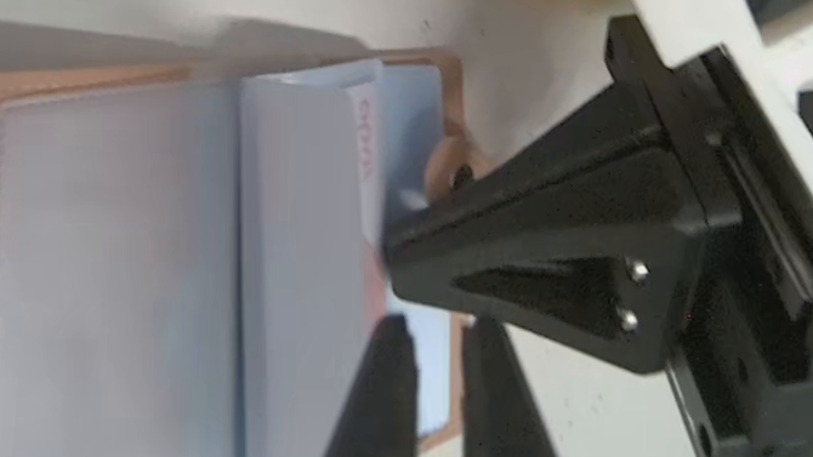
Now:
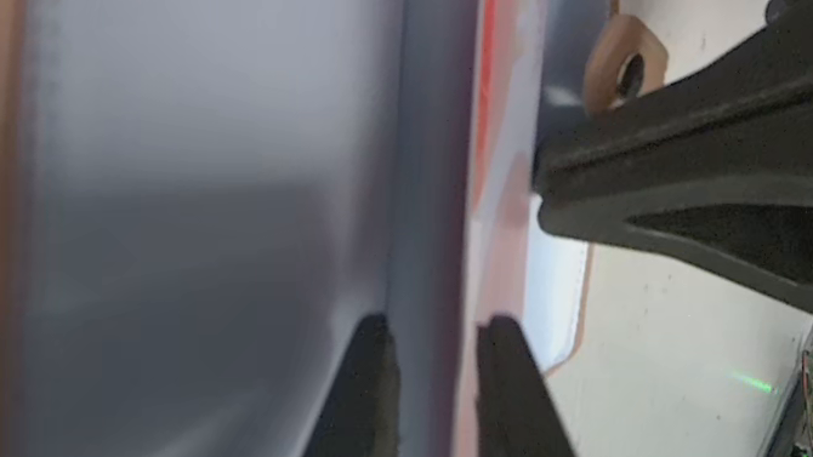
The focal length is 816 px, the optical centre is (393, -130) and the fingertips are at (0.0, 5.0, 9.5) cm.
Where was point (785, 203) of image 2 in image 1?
[547, 258]
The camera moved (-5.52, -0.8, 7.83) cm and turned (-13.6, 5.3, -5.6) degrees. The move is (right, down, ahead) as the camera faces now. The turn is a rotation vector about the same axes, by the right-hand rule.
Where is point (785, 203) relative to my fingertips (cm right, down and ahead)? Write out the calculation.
Match in image 1: (547, 258)
Lens distortion: small
Corrected for the turn = (547, 258) rotated by (13.6, -5.3, 5.6) degrees = (435, 46)
Shift in x = 435 - 785 = -350 px
Pixels from centre = 435 - 393 = 42 px
Depth = (focal length × move right - pixels from centre × move ahead) / shift = (816 × (-5.52) - 42 × 7.83) / (-350) = (-4504.32 - 328.86) / (-350) = -4833.18 / (-350) = 13.8 cm
Right of the camera ≈ 6.6 cm
Down from the camera ≈ 5.2 cm
From the fingertips = (right, down, depth) - fingertips = (6.6, 5.2, 13.8) - (0.0, 5.0, 9.5) = (6.6, 0.2, 4.3) cm
Would closing now pinch that exact spot? no
